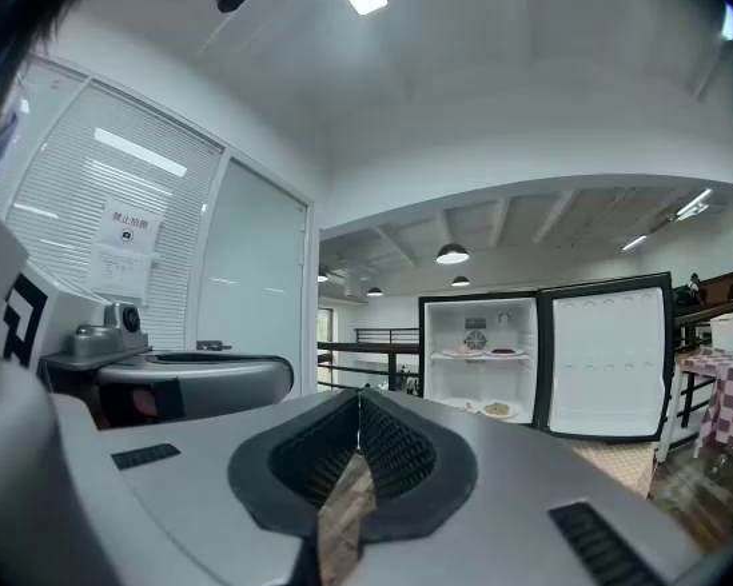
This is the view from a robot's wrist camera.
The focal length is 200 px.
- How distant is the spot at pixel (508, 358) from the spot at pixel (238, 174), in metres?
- 1.953 m.
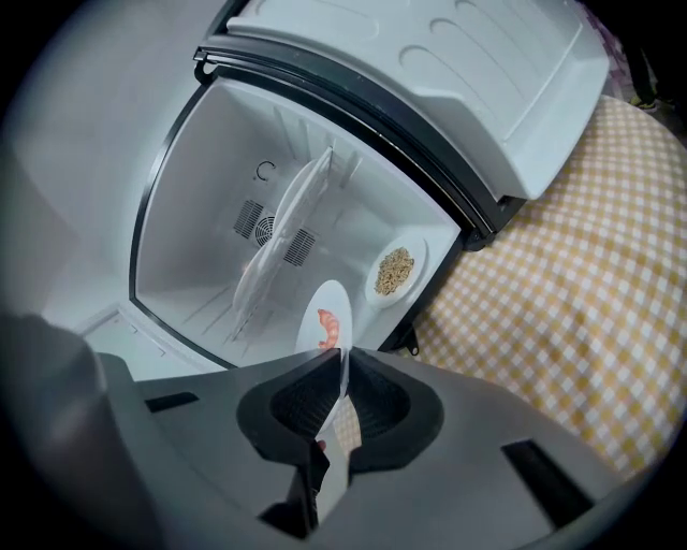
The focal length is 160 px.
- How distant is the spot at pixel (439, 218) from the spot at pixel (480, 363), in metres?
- 0.197 m.
